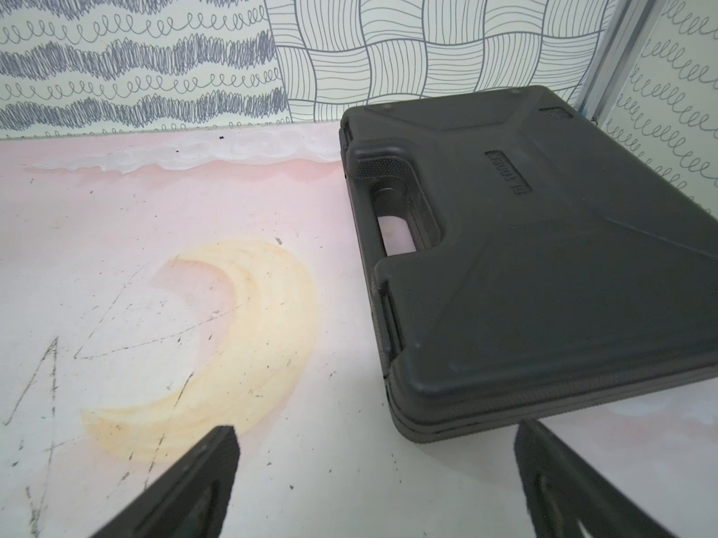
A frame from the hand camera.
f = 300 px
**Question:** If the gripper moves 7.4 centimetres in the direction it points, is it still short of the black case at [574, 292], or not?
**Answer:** no

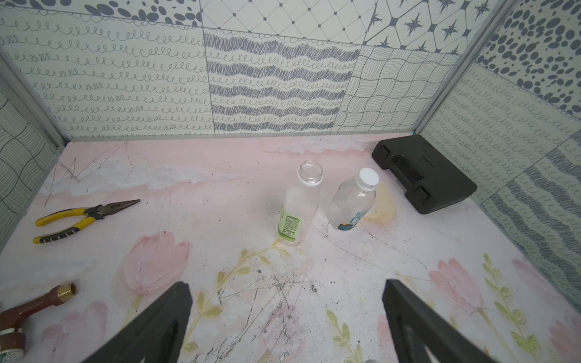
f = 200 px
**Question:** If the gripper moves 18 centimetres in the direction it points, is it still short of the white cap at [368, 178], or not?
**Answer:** yes

